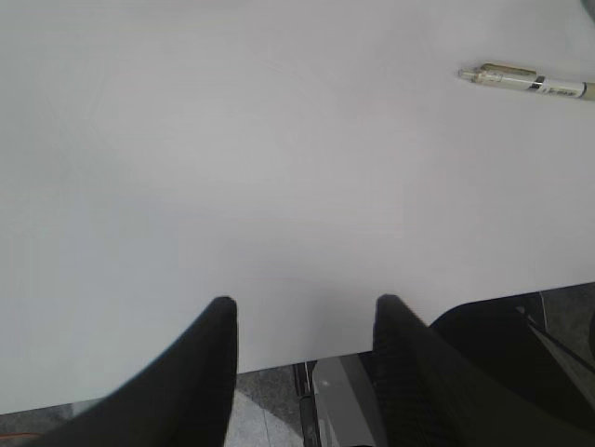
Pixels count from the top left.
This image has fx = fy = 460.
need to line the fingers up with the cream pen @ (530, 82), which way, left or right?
Right
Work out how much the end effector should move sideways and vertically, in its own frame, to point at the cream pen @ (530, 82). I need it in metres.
Right: 0.169 m / up: 0.037 m
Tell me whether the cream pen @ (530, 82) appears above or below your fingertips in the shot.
Above
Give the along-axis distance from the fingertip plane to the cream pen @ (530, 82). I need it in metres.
0.255 m
